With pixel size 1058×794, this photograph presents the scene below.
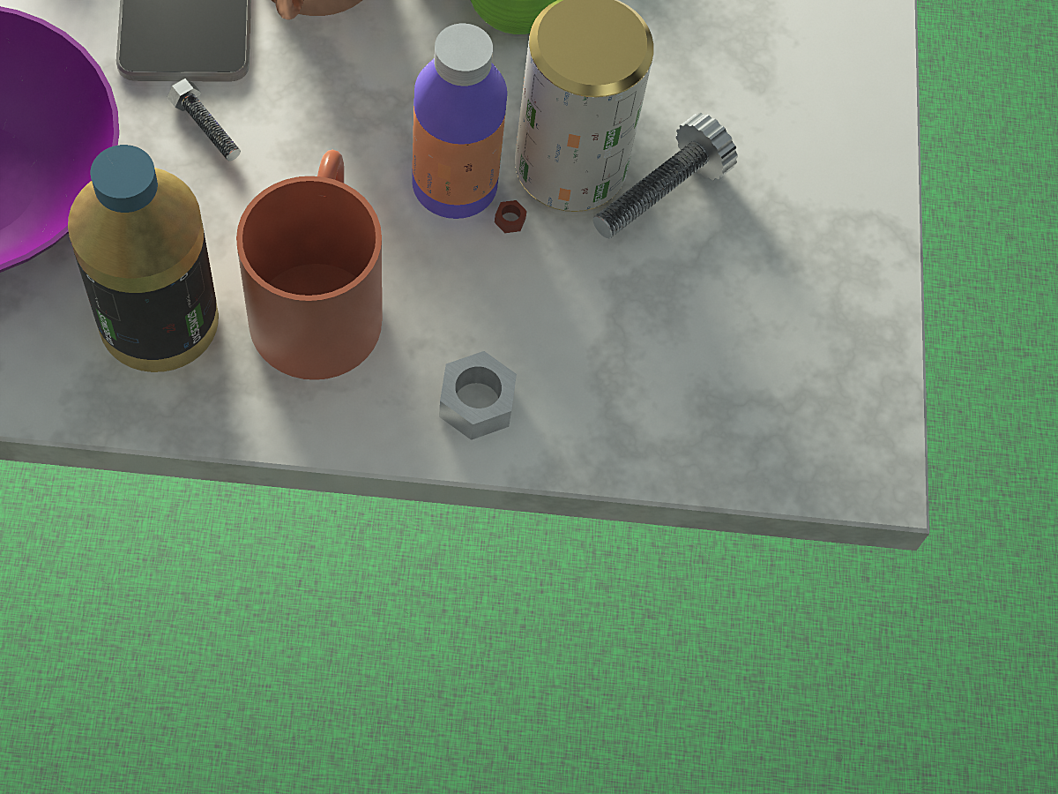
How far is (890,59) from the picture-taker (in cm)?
108.9

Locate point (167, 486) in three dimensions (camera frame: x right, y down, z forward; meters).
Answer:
(-0.378, 0.093, 1.850)

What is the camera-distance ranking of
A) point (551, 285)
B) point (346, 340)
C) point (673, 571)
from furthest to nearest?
point (673, 571) → point (551, 285) → point (346, 340)

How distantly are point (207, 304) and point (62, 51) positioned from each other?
0.600ft

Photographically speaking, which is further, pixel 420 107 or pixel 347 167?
pixel 347 167

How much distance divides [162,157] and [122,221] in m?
0.177

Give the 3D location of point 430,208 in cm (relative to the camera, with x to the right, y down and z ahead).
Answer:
(-5.6, -10.8, 101.5)

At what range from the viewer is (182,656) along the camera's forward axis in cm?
177.3

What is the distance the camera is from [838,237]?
1031 millimetres

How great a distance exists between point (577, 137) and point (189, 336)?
233 mm

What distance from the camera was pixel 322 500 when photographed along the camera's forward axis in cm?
185.6

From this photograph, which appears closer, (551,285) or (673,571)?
(551,285)

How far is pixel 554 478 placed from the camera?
0.952 metres

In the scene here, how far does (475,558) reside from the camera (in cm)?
184.1

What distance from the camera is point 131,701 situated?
5.740 feet

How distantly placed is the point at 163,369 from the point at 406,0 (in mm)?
285

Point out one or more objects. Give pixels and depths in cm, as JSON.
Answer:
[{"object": "nut", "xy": [480, 374], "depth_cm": 96.3}, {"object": "mug", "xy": [312, 258], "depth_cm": 98.8}]

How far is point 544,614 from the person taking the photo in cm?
182.0
